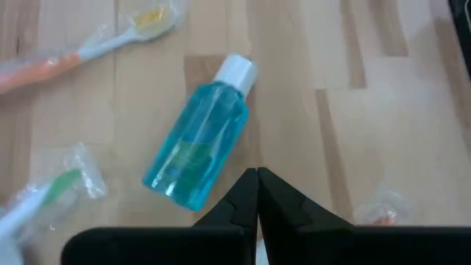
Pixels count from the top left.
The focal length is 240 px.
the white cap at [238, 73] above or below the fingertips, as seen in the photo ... above
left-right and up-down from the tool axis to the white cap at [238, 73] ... 1 cm left, 4 cm up
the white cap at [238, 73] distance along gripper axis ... 5 cm
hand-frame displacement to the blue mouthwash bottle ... 3 cm left, 1 cm up, 2 cm forward
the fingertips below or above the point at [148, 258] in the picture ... above
